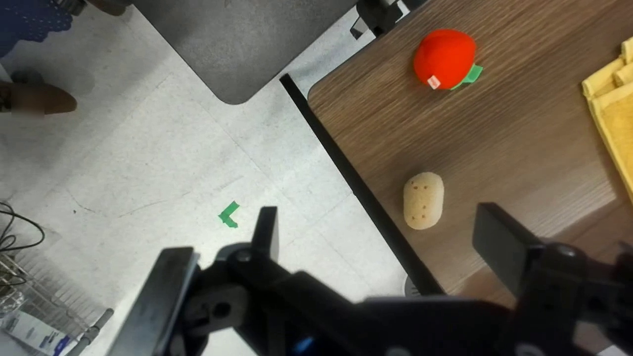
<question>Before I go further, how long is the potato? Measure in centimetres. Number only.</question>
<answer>5.9</answer>
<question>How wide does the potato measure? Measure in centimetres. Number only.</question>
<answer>3.8</answer>
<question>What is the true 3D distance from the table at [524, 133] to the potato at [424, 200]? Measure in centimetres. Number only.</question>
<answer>13.0</answer>
